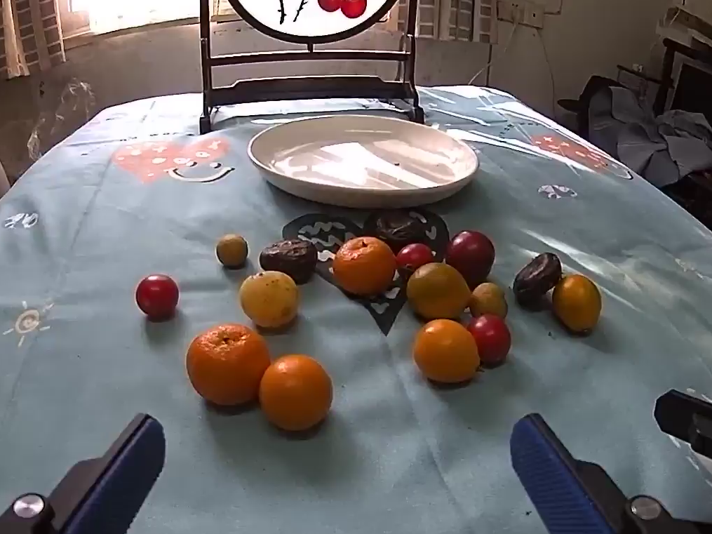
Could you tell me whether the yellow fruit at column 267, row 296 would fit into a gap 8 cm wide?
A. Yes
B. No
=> A
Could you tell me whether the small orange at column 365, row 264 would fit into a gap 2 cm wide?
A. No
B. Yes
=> A
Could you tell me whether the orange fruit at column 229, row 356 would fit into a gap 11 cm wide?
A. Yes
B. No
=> A
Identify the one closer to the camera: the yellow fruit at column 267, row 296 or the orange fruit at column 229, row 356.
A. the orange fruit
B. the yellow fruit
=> A
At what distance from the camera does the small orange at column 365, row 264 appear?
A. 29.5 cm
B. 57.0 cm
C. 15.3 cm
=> A
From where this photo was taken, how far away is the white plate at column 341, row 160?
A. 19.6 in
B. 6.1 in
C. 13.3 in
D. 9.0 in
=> A
